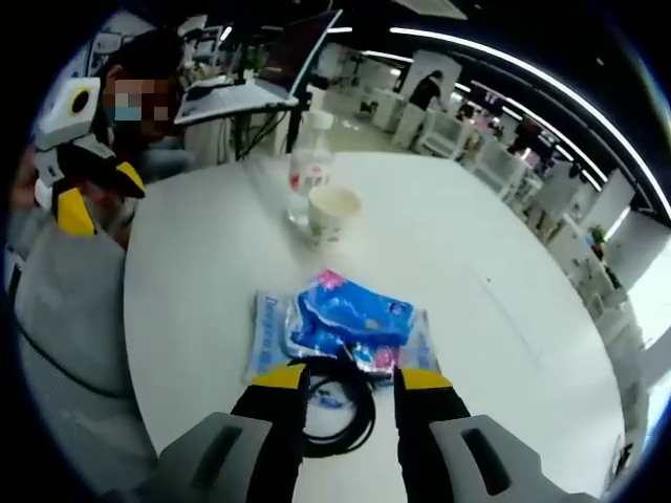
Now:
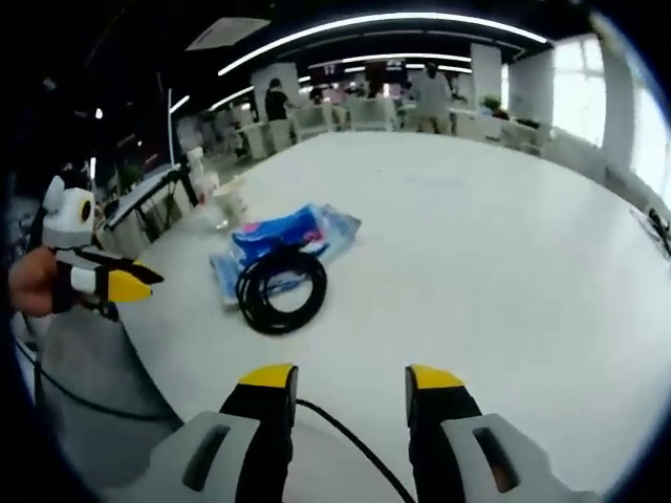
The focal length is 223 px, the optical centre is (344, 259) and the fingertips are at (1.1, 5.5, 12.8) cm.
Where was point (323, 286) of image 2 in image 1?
[364, 429]
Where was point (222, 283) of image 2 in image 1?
[257, 344]
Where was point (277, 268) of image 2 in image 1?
[327, 374]
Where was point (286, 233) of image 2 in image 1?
[359, 338]
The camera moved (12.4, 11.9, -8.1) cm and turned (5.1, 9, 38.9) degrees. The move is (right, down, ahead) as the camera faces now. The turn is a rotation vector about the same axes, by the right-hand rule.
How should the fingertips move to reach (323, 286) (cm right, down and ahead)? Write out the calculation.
Match in image 1: (364, 429)
Lens distortion: too large to triangulate
Depth ≈ 24.4 cm
Right of the camera = (x − centre x) × depth ÷ focal length = (323 − 344) × 24.4 ÷ 223 = -2.3 cm
Down from the camera = (y − centre y) × depth ÷ focal length = (286 − 259) × 24.4 ÷ 223 = 3.0 cm
Offset = (right, down, depth) − fingertips = (-2.3, 3.0, 24.4) − (1.1, 5.5, 12.8) = (-3.4, -2.5, 11.6) cm
Between the fingers? no
